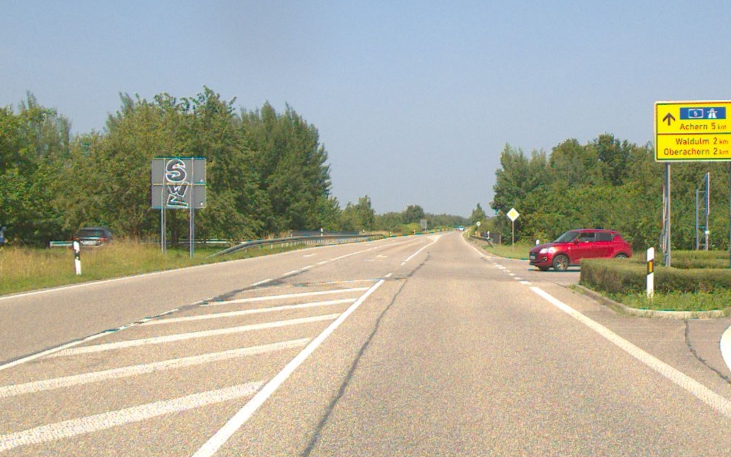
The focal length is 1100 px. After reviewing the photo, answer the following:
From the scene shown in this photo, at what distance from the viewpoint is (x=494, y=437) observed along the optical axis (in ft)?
26.7

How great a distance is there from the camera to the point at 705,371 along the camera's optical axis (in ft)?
38.8

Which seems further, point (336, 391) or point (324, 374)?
point (324, 374)

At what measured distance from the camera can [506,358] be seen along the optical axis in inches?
510

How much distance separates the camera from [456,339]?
1514cm

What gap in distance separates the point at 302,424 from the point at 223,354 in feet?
16.1

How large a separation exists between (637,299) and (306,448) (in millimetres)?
14201

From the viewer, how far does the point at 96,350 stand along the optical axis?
13.9m

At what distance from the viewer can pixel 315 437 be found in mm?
8205

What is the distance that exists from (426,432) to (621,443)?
1464 mm

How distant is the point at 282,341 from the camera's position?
49.0ft

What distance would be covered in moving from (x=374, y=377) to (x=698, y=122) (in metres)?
15.7

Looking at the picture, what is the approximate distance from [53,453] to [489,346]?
7.65 m

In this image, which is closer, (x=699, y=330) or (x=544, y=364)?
(x=544, y=364)

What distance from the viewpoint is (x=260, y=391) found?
10.4 m

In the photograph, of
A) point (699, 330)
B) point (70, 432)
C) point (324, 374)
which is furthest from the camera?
point (699, 330)

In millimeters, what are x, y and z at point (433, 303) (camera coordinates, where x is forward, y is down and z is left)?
(22356, 1458, -1378)

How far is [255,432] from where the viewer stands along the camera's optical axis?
8.40m

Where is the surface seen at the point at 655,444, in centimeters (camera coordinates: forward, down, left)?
(784, 149, -209)

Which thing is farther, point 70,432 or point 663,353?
point 663,353

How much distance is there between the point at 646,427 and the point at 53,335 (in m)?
9.81

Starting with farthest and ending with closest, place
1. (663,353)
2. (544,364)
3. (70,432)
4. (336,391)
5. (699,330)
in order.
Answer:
(699,330) → (663,353) → (544,364) → (336,391) → (70,432)

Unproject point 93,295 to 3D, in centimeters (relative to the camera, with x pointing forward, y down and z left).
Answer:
(2460, 140, 591)
